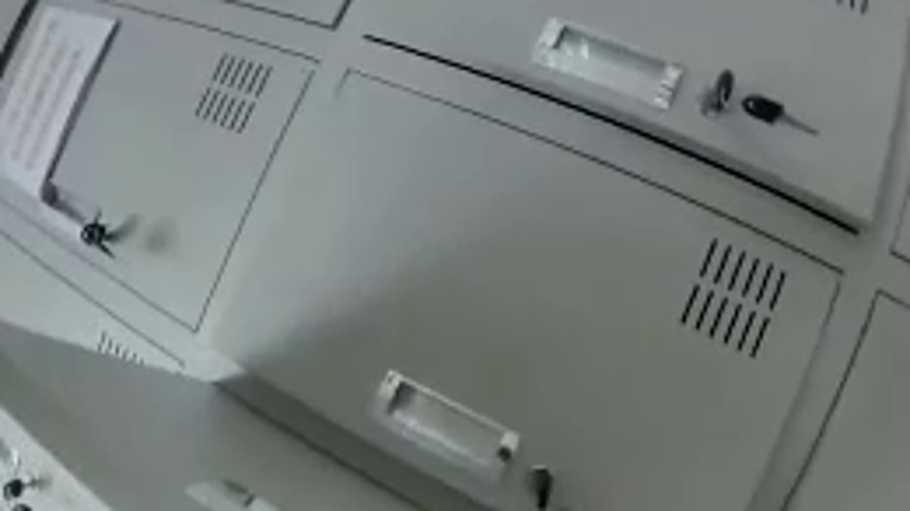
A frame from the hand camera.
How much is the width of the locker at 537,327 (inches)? 9.9
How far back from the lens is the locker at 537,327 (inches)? 14.5
